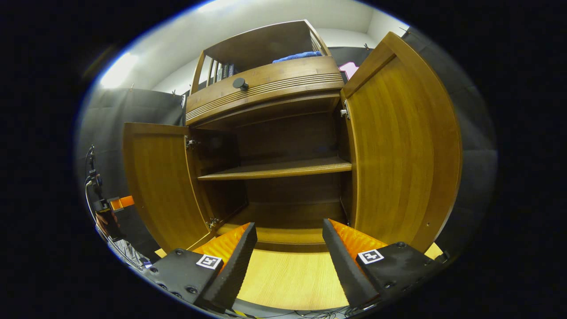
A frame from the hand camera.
How much distance separates the camera from the spot at 224,101 in cm?
38.5 cm
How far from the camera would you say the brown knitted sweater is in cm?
no brown knitted sweater in this image
Which has the larger depth value, the spot at 396,108 or the blue cloth?
the blue cloth
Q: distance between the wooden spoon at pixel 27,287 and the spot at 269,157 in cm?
not in the image
Tell me how far into the scene the black round knob sits, measured from the camera. Report lengths in cm.
33.0 cm
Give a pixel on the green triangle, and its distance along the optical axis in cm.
not found
How far off is the brown wooden shoe cabinet at pixel 270,146 from the spot at 334,159 in cm?
33.8 cm
